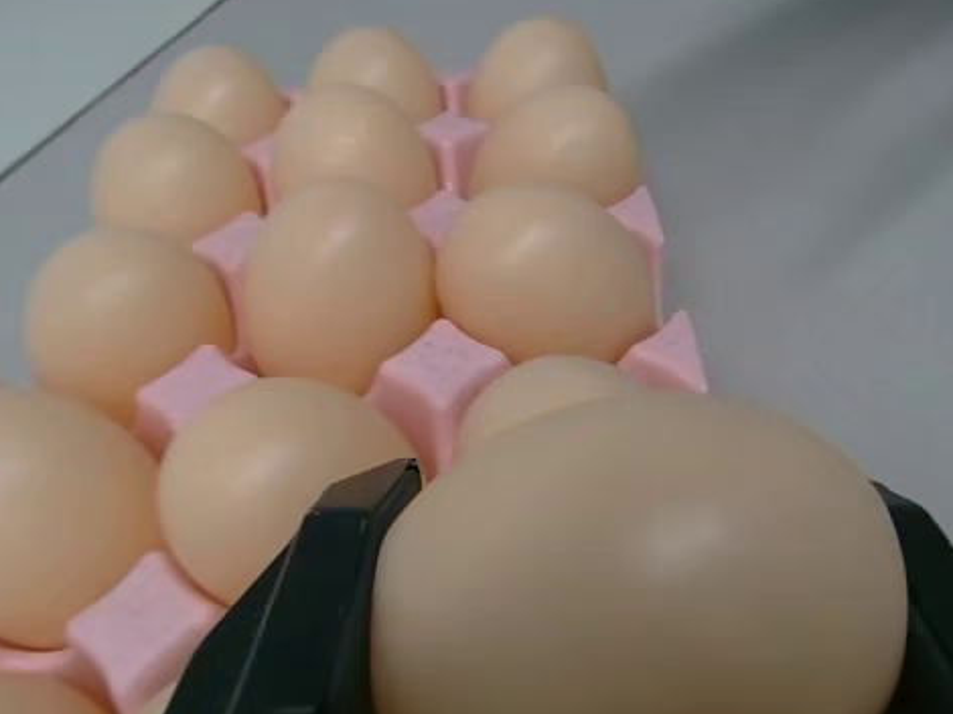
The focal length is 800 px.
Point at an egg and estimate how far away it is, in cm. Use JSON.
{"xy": [641, 609], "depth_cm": 6.2}
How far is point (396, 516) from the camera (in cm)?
8.6
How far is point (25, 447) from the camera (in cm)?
11.9
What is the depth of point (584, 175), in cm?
17.3
